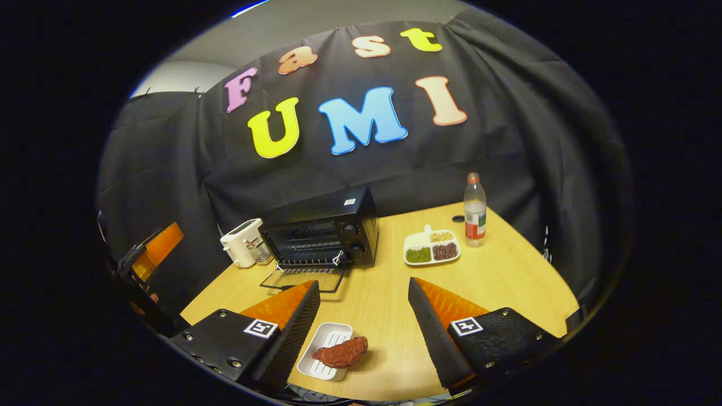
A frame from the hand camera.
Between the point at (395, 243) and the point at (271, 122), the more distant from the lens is the point at (271, 122).
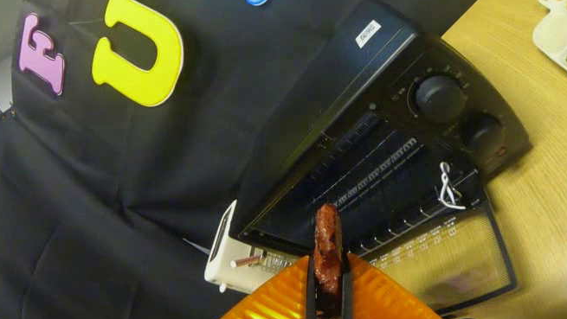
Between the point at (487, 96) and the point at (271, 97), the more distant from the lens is the point at (271, 97).
